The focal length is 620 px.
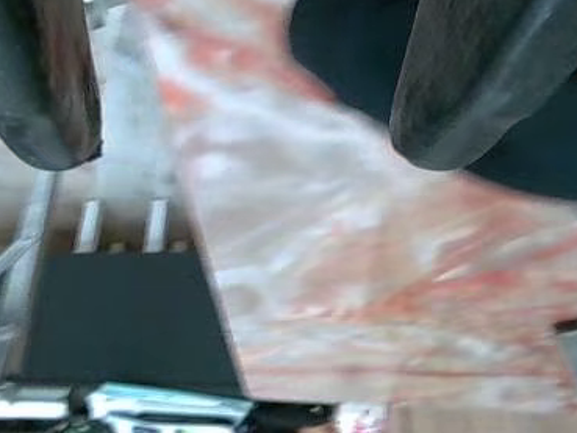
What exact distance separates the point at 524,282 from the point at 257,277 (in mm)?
169

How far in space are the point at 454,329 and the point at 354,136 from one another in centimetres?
25.4

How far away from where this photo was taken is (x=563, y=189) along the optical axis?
11.84 inches

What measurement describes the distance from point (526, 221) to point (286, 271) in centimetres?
14.2

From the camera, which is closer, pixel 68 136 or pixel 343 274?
pixel 68 136

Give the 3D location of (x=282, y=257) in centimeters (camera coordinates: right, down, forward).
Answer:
(-0.4, 2.5, 37.9)

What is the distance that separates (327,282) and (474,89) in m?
0.340

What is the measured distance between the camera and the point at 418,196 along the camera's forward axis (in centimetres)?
31.9

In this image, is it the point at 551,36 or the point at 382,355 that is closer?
the point at 551,36

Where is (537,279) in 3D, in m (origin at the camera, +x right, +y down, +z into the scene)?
(0.154, 0.039, 0.404)

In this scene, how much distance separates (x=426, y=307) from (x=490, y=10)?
395mm

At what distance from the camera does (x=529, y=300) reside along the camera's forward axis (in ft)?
1.418

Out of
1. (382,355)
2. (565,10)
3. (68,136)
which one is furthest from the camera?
(382,355)

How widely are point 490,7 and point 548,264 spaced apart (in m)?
0.348

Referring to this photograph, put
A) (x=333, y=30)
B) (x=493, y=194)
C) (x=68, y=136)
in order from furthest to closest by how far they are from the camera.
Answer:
(x=493, y=194), (x=333, y=30), (x=68, y=136)

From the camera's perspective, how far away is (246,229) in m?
0.348

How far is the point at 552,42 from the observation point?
0.066 m

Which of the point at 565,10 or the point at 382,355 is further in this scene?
the point at 382,355

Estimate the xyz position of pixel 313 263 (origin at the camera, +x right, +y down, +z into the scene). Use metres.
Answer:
(0.015, 0.029, 0.386)

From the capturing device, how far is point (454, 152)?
0.093 metres

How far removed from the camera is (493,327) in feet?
1.555

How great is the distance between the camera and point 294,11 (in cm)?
21.5

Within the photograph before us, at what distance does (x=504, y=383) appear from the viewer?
58.6cm
